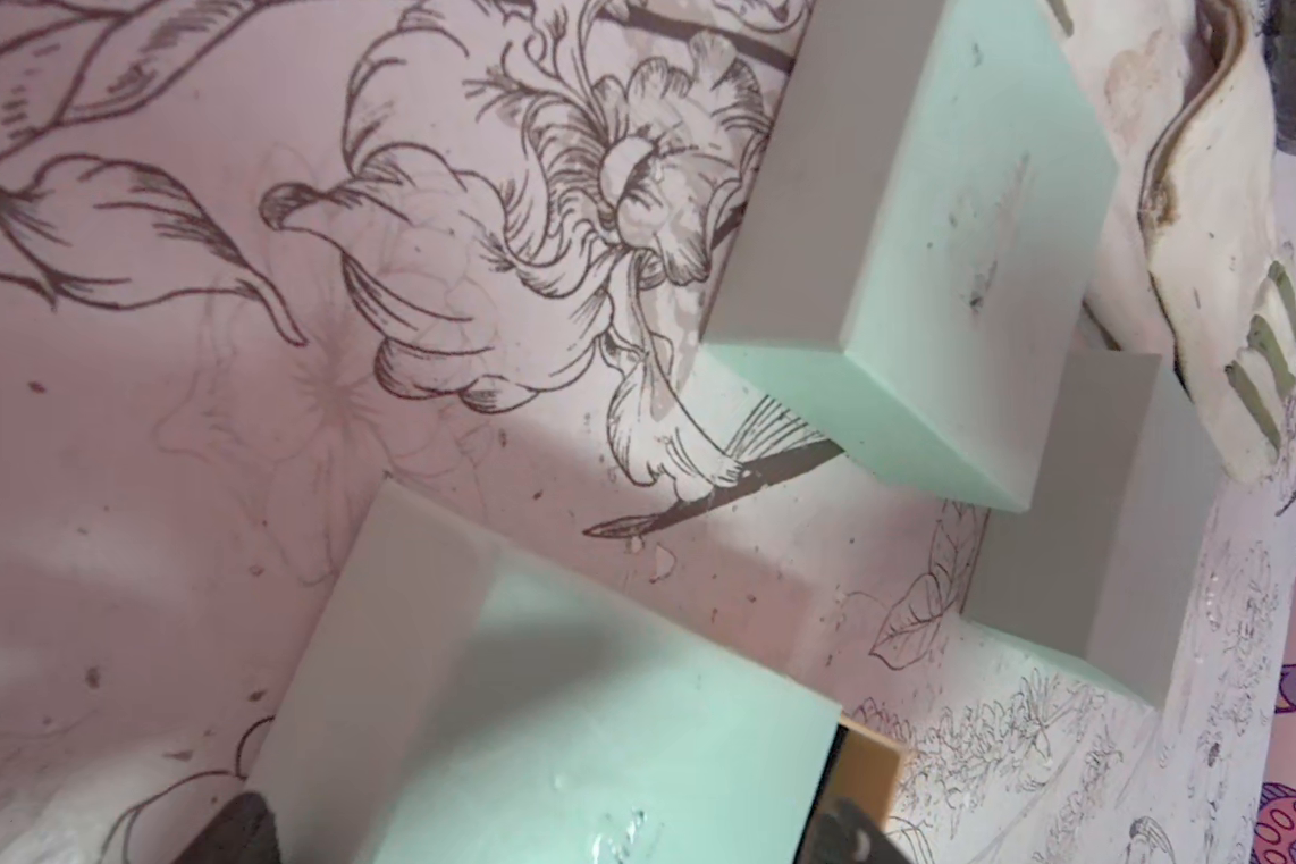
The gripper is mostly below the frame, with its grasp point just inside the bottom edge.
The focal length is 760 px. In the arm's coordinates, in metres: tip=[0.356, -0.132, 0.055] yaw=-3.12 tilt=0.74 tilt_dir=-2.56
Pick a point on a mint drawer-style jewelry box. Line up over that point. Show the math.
Mint drawer-style jewelry box: at (916, 244)
Spot straight below the gripper: (511, 809)
Gap right in the image ~ 0.095 m
Gap up in the image ~ 0.074 m
Image right, in the arm's axes = (cos(yaw), sin(yaw)) = (cos(-3.12), sin(-3.12)) = (-1.000, -0.022)
Image up, in the arm's axes = (-sin(yaw), cos(yaw)) = (0.022, -1.000)
Move = gap right * image right + gap up * image up = 0.095 * (-1.000, -0.022) + 0.074 * (0.022, -1.000) = (-0.093, -0.076) m
New position = tip + move = (0.356, -0.132) + (-0.093, -0.076) = (0.263, -0.208) m
Distance to move = sqrt((-0.093)**2 + (-0.076)**2) = 0.120 m
Already lined up (within 0.02 m)? 0.120 >= 0.02, so no
